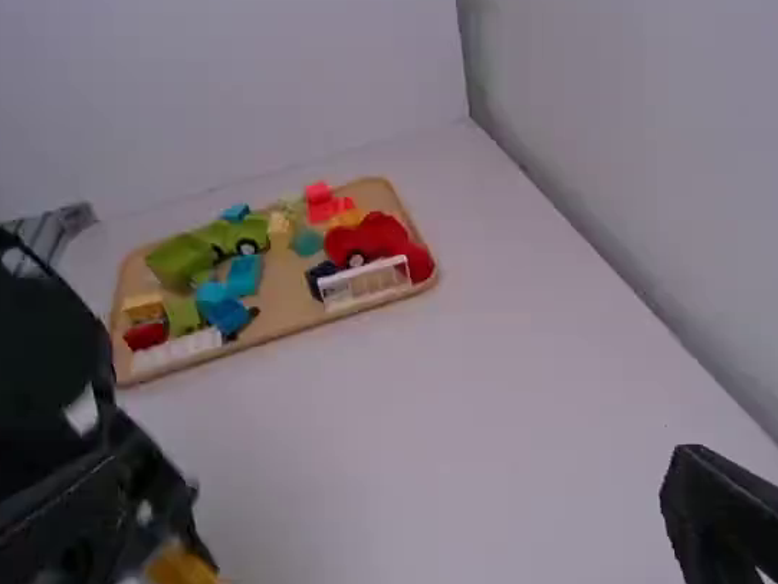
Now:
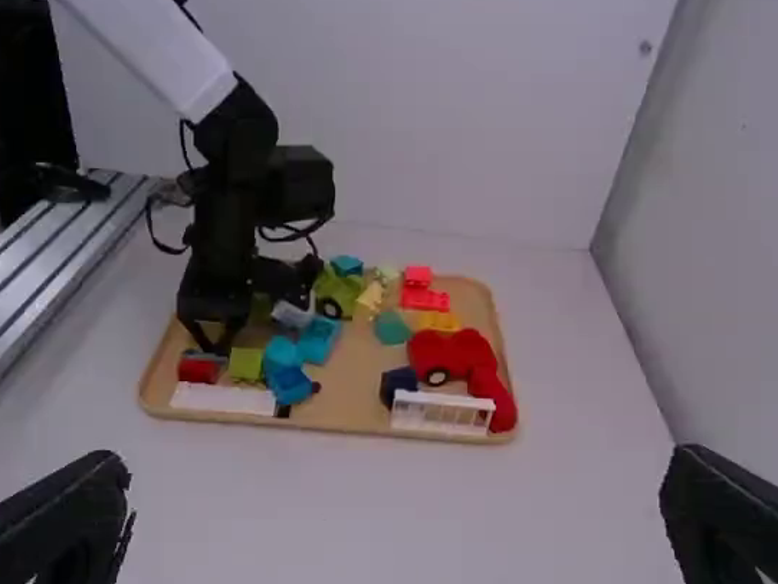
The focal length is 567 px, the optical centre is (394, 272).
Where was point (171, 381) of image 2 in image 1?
[128, 354]
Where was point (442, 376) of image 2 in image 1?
[359, 258]
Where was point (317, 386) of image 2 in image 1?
[255, 310]
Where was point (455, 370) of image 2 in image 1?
[369, 248]
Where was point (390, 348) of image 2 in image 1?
[312, 257]
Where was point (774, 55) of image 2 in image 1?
out of view
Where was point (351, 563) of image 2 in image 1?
[323, 421]
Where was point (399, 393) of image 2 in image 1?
[320, 281]
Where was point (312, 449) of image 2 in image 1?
[266, 356]
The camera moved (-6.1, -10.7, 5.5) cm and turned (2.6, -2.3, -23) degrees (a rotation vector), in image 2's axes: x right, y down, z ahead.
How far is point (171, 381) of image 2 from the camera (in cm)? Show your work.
Same point in image 1: (128, 354)
Lens distortion: small
With the camera's turn undone = (128, 354) rotated by (-2.6, 2.3, 23) degrees = (138, 273)
Disparity in y = 273 - 381 = -108 px
Pixels from centre = 273 - 272 = 1 px
Depth = (focal length * move down - pixels from centre * move ahead) / disparity = (567 * (-10.7) - 1 * 5.5) / (-108) = (-6066.9 - 5.5) / (-108) = -6072.4 / (-108) = 56.2 cm
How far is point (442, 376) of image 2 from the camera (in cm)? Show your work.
Same point in image 1: (359, 258)
Lens distortion: small
With the camera's turn undone = (359, 258) rotated by (-2.6, 2.3, 23) degrees = (384, 275)
Disparity in y = 275 - 376 = -101 px
Pixels from centre = 275 - 272 = 3 px
Depth = (focal length * move down - pixels from centre * move ahead) / disparity = (567 * (-10.7) - 3 * 5.5) / (-101) = (-6066.9 - 16.5) / (-101) = -6083.4 / (-101) = 60.2 cm
